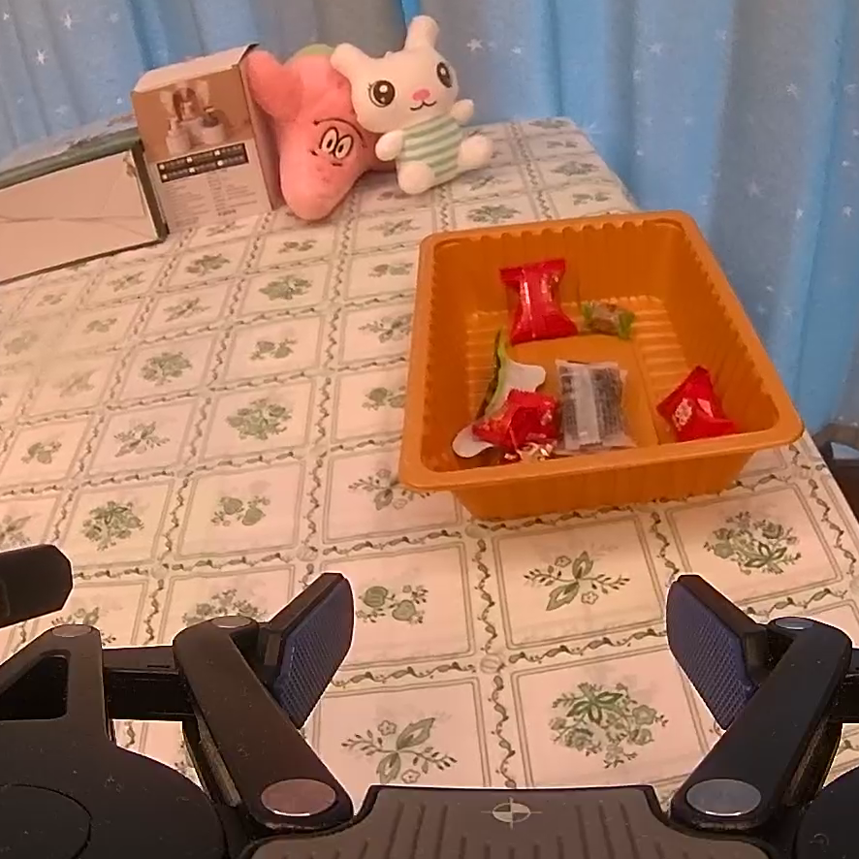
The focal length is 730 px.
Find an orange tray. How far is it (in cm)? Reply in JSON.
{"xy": [649, 262], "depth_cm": 57.5}
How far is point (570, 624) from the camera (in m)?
0.373
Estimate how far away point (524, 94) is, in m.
0.930
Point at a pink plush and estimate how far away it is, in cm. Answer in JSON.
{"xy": [304, 96], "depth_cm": 74.0}
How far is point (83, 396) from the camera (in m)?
0.566
